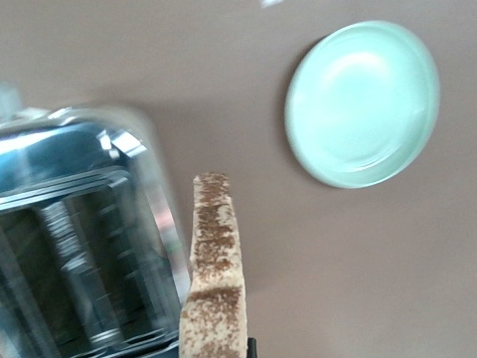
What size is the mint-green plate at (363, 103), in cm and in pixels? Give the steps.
True span ~ 19.8 cm
Edge pixels: (362, 23), (362, 186)
Span in pixels = 186 - 23 = 163 px
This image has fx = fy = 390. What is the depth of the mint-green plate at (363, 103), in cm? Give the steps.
Distance = focal length * true span / span in pixels = 390 * 19.8 / 163 = 47.4 cm
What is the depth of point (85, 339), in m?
0.319
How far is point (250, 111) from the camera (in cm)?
46.9
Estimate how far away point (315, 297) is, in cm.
57.7
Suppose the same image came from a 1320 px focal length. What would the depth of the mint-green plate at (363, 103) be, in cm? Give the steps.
Distance = focal length * true span / span in pixels = 1320 * 19.8 / 163 = 160.3 cm
